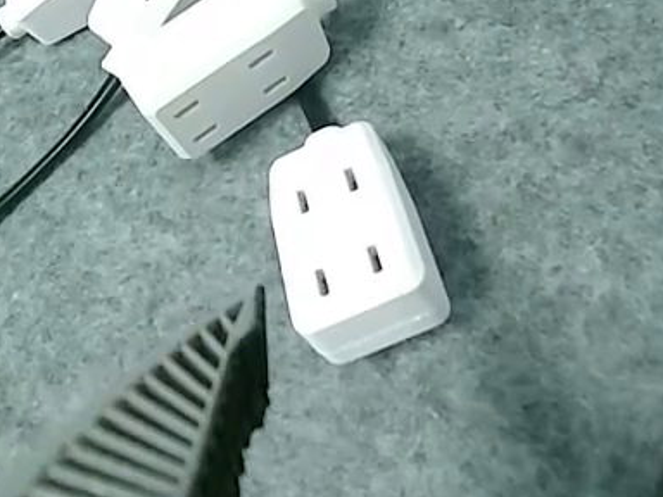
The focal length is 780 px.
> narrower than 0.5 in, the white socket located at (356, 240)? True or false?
False.
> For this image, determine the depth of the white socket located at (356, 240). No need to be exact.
15 cm.
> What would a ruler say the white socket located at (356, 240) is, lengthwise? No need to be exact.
5 cm.
